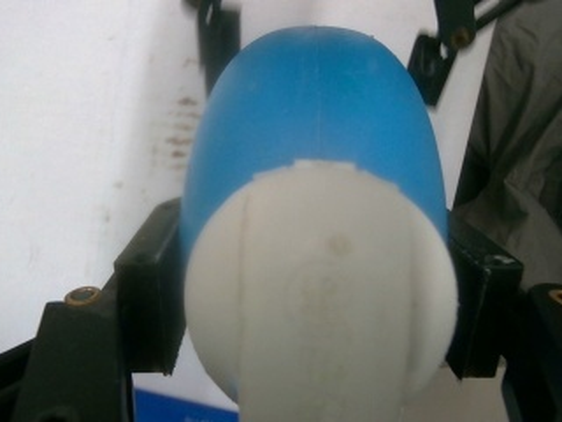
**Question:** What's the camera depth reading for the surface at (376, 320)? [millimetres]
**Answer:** 57 millimeters

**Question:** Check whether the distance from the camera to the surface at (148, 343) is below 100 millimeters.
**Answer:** Yes

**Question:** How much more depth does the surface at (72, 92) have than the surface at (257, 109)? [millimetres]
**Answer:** 244 millimeters

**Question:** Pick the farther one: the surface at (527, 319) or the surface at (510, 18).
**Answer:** The surface at (510, 18)

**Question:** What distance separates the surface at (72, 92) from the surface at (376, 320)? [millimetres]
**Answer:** 348 millimeters

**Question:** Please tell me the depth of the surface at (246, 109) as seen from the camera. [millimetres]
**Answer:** 77 millimeters

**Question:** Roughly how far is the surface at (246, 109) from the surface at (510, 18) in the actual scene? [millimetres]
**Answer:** 448 millimeters

